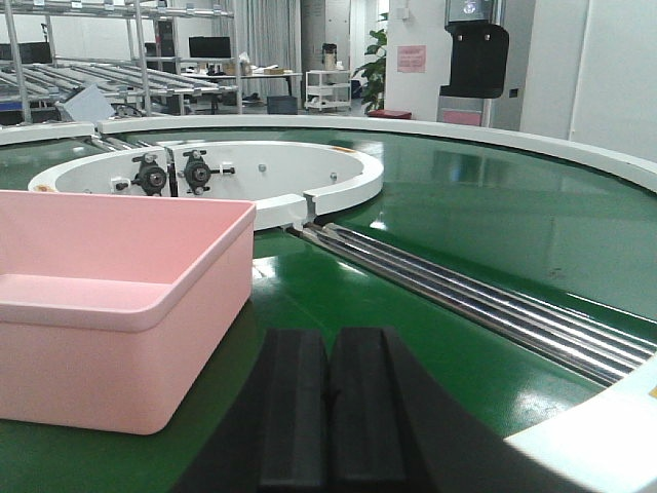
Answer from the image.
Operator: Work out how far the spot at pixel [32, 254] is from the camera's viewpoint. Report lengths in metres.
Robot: Approximately 0.574 metres
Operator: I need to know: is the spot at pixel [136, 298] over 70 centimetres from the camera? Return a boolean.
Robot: False
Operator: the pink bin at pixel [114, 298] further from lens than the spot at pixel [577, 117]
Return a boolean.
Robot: False
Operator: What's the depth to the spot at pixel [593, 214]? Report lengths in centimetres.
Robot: Approximately 79.6 centimetres
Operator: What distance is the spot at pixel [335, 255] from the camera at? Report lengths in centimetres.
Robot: Approximately 65.4 centimetres
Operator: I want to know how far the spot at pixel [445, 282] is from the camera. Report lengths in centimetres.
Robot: Approximately 57.2 centimetres
